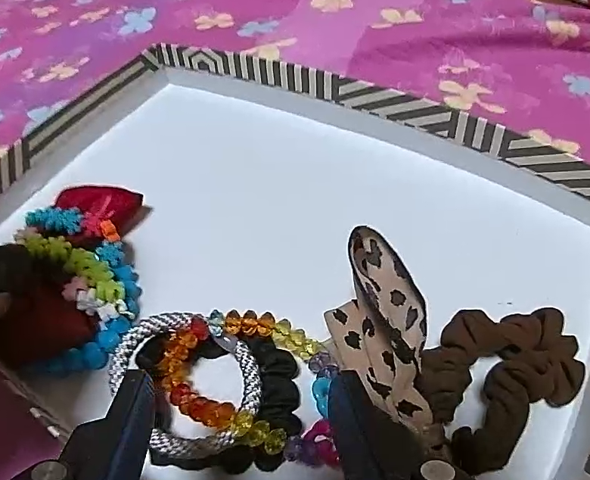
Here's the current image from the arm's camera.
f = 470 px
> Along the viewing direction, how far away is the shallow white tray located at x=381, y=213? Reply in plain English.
I'd estimate 9.1 inches.
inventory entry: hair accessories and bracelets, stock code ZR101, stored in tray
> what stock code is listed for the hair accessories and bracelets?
the stock code listed is ZR101.
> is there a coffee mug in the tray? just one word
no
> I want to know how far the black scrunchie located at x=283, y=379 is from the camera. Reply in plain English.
The camera is 6.7 inches from the black scrunchie located at x=283, y=379.
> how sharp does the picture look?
a bit soft and grainy
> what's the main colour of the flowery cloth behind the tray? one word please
pink
